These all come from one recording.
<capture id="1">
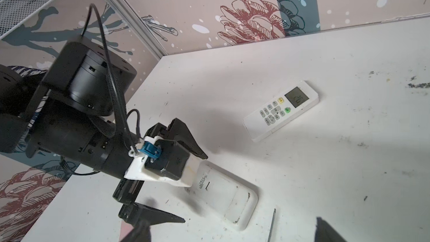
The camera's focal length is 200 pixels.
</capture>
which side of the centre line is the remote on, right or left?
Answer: right
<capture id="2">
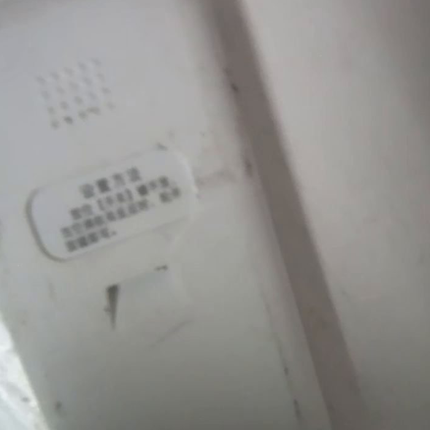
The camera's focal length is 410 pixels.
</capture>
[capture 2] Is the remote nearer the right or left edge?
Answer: left
